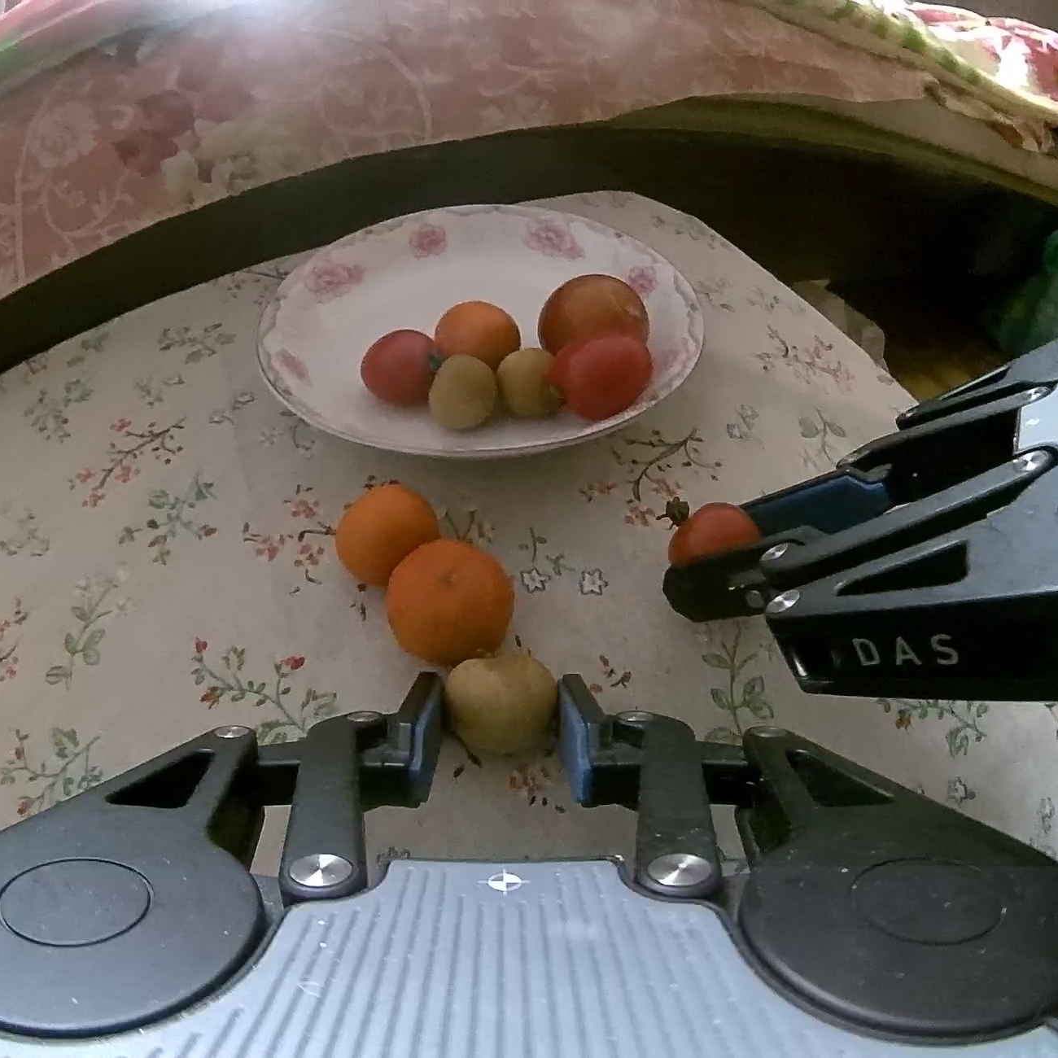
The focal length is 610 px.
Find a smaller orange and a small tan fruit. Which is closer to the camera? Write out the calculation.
Smaller orange: pixel (386, 534), depth ≈ 17.5 cm
Small tan fruit: pixel (500, 702), depth ≈ 14.5 cm
Comparison: 14.5 < 17.5
Closer: small tan fruit
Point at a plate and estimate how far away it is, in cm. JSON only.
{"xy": [343, 302], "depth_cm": 26.3}
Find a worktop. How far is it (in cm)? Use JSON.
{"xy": [59, 522], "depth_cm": 20.8}
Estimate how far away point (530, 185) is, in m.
0.343
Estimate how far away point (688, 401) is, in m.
0.245
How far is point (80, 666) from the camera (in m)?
0.171
